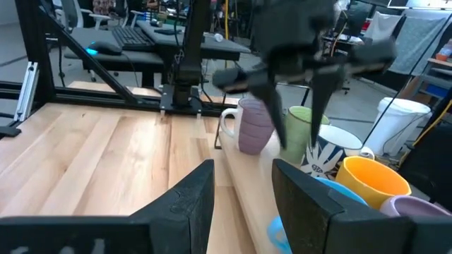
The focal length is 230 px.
| the orange mug at 372,171 gripper-relative location (centimetres) | 22.4 right, 13.6 down, 22.0 forward |
| the white patterned mug at 340,144 offset from the gripper tips along pointing direction (centimetres) | 24.6 |
| left or right from the jaws to the ribbed lavender mug at 251,132 | right |
| the green mug at 297,119 lateral offset from jaws (centimetres) | 13.2 right |
| tool tip to the handle at 231,111 (centimetres) | 36.3 |
| end effector advance needed to reach the green mug at 297,119 (centimetres) | 33.1 |
| approach-axis distance from the gripper tips to the ribbed lavender mug at 251,132 (centimetres) | 33.0 |
